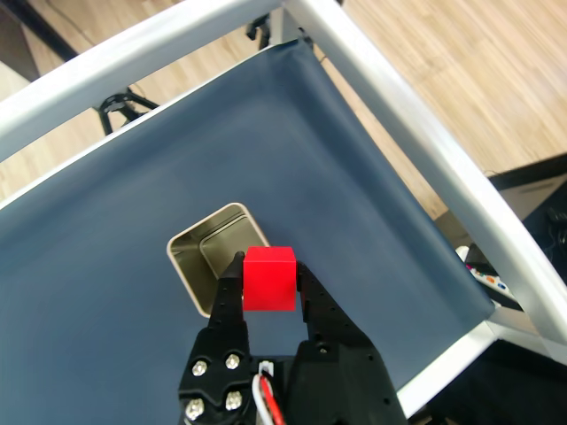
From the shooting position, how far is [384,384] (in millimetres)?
69

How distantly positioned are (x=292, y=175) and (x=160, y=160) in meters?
0.162

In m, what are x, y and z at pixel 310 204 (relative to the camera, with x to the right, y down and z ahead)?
(0.042, -0.010, 0.271)

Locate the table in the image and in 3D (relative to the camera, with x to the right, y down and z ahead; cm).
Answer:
(115, 292), at (-18.8, 9.3, 25.3)

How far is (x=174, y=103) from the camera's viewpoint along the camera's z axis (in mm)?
267

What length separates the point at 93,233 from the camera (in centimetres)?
25.5

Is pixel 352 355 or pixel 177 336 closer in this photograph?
pixel 352 355

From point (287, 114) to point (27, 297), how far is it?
37.5 cm

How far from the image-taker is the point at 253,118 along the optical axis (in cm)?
27.6

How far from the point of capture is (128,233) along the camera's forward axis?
0.258 m

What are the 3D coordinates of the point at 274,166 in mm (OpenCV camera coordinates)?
(-4, -58, 274)

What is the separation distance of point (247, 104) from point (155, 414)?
38.7 cm

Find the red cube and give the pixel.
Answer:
(267, 279)

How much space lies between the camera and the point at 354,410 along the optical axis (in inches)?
2.47

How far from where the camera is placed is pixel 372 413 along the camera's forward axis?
6.2 cm

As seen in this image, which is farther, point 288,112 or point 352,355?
point 288,112

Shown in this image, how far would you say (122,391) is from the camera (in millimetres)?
247

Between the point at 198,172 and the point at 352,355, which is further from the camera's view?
the point at 198,172

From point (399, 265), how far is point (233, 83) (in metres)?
0.305

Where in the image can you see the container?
(206, 257)
